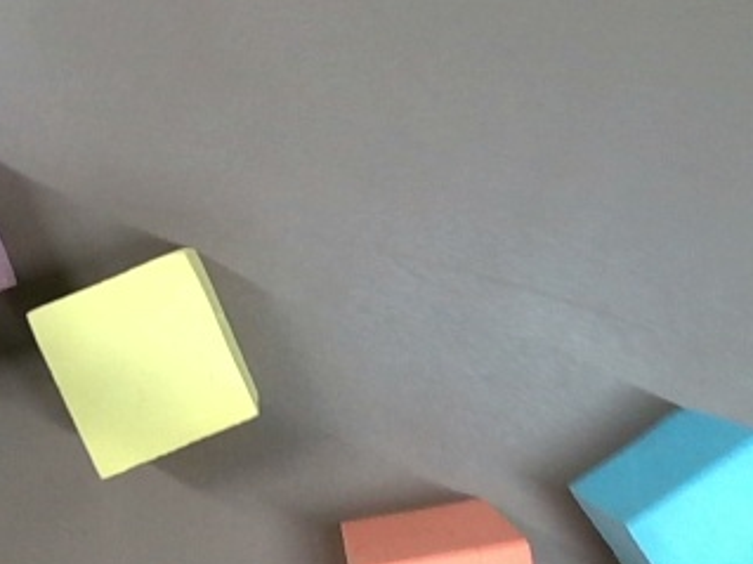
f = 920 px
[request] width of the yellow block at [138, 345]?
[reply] approx. 2.4 inches
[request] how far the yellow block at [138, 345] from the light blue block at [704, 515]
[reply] approx. 8.1 inches
